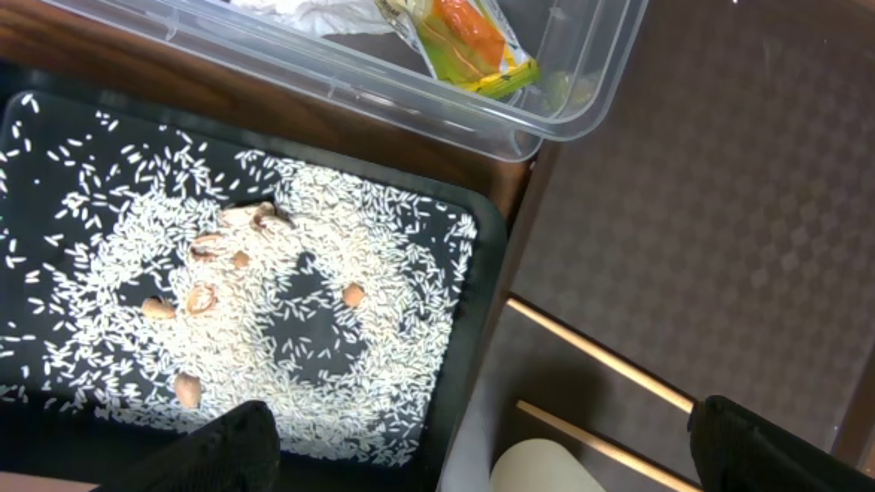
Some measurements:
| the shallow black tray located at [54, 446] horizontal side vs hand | left |
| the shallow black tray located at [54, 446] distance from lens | 25.3 centimeters |
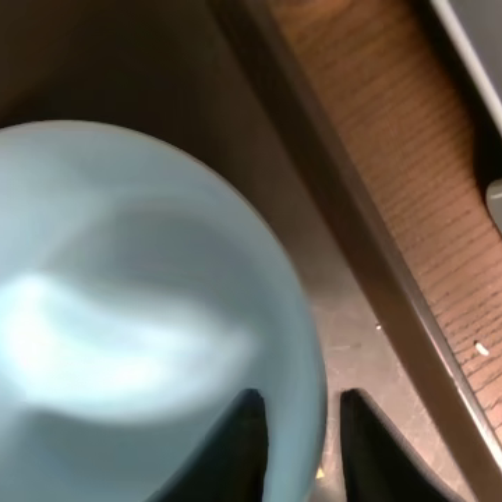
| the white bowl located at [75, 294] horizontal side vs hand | left |
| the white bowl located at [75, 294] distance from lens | 13.3 centimeters |
